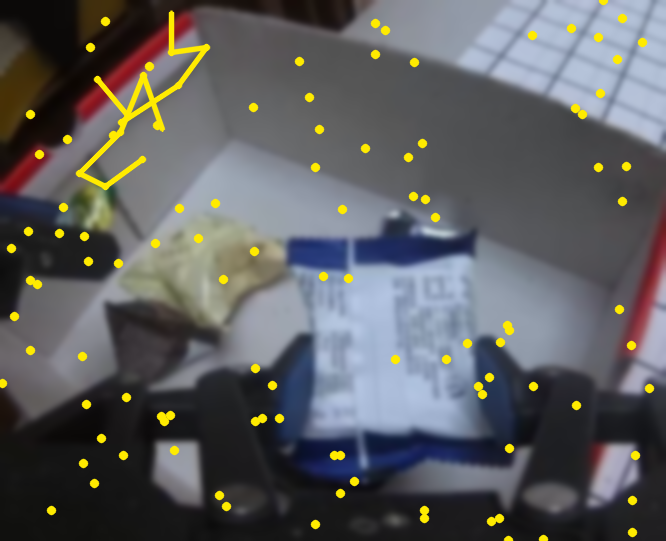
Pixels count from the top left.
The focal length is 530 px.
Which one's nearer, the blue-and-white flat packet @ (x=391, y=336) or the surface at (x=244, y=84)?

blue-and-white flat packet @ (x=391, y=336)

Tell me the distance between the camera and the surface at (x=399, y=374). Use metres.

0.137

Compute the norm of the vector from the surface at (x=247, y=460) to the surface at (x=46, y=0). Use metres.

1.686

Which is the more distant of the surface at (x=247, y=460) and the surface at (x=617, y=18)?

surface at (x=617, y=18)

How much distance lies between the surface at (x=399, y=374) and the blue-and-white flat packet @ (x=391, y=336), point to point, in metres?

0.011

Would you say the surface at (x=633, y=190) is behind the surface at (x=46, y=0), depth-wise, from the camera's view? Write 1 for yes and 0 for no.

0

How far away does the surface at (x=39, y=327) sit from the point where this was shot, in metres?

0.279

